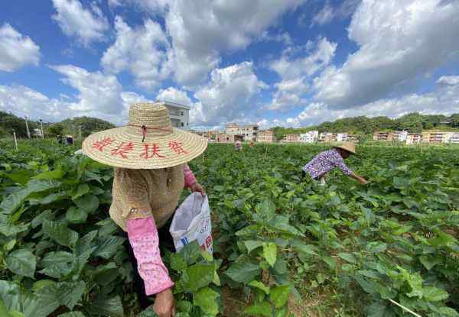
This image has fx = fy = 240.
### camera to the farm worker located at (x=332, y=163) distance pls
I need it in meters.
2.918

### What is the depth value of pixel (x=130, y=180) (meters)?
1.009

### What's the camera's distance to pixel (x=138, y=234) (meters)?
1.000

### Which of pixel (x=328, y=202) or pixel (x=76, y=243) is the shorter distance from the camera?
pixel (x=76, y=243)

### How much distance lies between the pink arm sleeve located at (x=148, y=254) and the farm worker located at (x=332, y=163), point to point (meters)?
2.509

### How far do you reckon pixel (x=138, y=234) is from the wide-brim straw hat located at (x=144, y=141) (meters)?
0.383

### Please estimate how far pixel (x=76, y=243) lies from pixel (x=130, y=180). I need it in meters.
0.350

